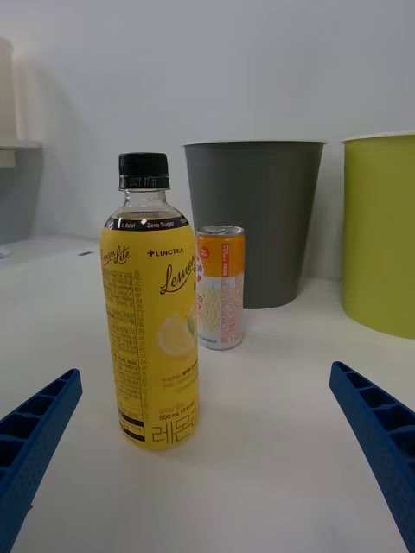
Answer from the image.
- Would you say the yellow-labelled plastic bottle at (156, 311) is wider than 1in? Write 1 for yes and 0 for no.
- 1
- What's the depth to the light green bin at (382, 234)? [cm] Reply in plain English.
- Looking through the camera, the light green bin at (382, 234) is about 38.9cm away.
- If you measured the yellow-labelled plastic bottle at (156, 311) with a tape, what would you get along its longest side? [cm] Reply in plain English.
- Judging from the image, the yellow-labelled plastic bottle at (156, 311) is about 20.6cm long.
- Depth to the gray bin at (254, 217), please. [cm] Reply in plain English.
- The camera is separated from the gray bin at (254, 217) by 44.3cm.
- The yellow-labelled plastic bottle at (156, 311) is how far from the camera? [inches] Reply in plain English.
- The yellow-labelled plastic bottle at (156, 311) sits 8.4in from the camera.
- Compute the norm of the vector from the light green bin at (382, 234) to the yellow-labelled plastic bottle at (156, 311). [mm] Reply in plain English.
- The light green bin at (382, 234) and the yellow-labelled plastic bottle at (156, 311) sit about 302mm from each other.
